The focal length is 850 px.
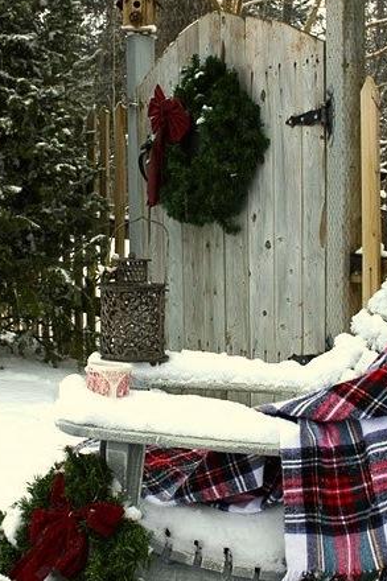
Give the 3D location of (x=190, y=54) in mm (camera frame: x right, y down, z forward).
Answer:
(-14, -1336, 4753)

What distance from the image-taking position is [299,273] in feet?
13.5

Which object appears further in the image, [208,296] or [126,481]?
[208,296]

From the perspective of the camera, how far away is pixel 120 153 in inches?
214

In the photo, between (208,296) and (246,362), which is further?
(208,296)

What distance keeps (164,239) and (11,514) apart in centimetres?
292

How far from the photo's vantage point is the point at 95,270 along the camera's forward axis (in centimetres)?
555

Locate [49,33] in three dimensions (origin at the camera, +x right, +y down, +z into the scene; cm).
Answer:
(-96, -171, 556)

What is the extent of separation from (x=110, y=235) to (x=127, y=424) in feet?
11.7

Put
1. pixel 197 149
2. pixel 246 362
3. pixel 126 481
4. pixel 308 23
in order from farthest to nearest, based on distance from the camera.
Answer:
pixel 308 23 > pixel 197 149 > pixel 246 362 > pixel 126 481

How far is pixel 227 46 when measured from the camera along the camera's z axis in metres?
4.47

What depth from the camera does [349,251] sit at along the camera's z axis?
3.81 m

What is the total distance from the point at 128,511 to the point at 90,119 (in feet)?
14.0

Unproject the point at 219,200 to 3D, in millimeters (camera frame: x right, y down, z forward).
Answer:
(136, -467, 4355)

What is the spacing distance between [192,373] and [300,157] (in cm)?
159

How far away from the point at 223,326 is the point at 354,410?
255cm

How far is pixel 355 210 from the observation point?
3790 mm

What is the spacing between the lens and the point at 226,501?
2.23 m

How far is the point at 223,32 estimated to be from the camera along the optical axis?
4479 mm

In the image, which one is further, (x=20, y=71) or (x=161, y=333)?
(x=20, y=71)

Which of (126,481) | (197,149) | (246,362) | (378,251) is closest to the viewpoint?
(126,481)

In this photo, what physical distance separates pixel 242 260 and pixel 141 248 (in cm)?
99

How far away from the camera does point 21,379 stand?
524cm
